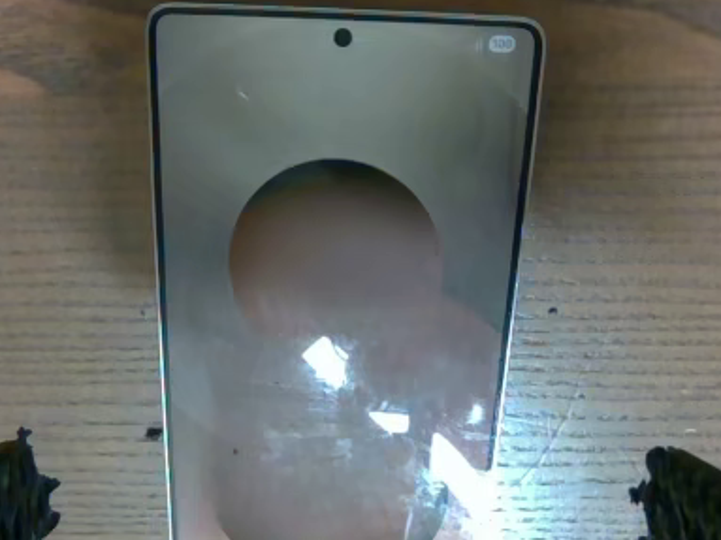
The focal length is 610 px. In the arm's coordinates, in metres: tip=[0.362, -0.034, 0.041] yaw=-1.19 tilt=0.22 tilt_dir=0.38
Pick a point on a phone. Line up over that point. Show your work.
Phone: pixel (347, 117)
Spot straight below the gripper: (354, 371)
Error right in the image ~ -0.003 m
Error up in the image ~ 0.055 m
Image right, in the arm's axes = (cos(yaw), sin(yaw)) = (cos(-1.19), sin(-1.19)) = (0.372, -0.928)
Image up, in the arm's axes = (-sin(yaw), cos(yaw)) = (0.928, 0.372)
Move = error right * image right + error up * image up = -0.003 * (0.372, -0.928) + 0.055 * (0.928, 0.372) = (0.050, 0.023) m
Target = tip + move = (0.362, -0.034) + (0.050, 0.023) = (0.412, -0.011) m
Distance to move = sqrt(0.050**2 + 0.023**2) = 0.055 m
Lined up already (within 0.02 m)? 0.055 >= 0.02, so no
